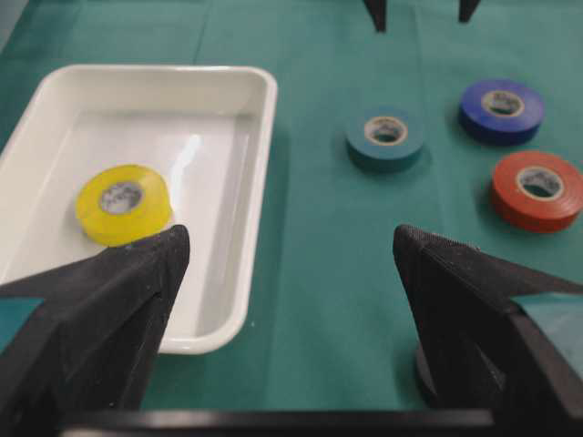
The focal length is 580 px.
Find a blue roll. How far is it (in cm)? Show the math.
Location: (501, 111)
Opposite edges: (459, 112), (543, 112)
Size in pixels = 543 - 459 = 84 px
Actual size ≈ 7.6 cm
Distance = focal length × actual size / size in pixels = 580 × 7.6 / 84 = 52.5 cm
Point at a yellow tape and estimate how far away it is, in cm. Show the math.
Location: (122, 208)
Opposite edges: (78, 220), (166, 189)
Size in pixels = √((166 - 78)² + (220 - 189)²) = 93 px
Actual size ≈ 7.4 cm
Distance = focal length × actual size / size in pixels = 580 × 7.4 / 93 = 46.2 cm
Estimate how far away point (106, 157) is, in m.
0.544
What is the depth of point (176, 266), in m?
0.153
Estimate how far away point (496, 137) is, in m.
0.528
